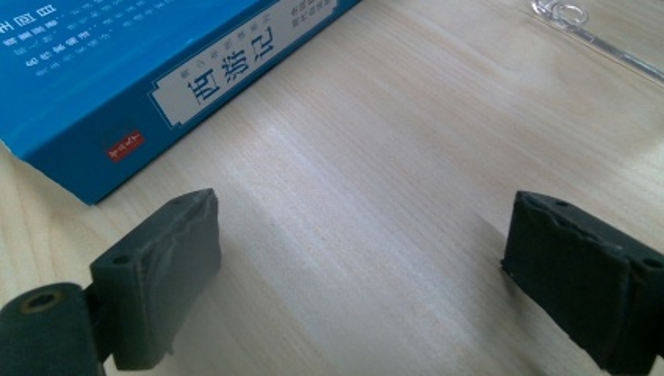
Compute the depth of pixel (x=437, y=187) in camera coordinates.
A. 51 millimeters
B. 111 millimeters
B.

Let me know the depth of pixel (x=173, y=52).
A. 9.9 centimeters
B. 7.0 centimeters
A.

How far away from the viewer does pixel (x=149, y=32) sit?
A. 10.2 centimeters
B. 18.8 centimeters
A.

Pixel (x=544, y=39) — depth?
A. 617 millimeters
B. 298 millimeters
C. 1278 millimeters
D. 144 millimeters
D.

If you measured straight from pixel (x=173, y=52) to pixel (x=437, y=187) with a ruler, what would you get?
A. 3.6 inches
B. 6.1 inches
A.

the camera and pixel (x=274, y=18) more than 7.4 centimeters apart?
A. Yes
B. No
A.

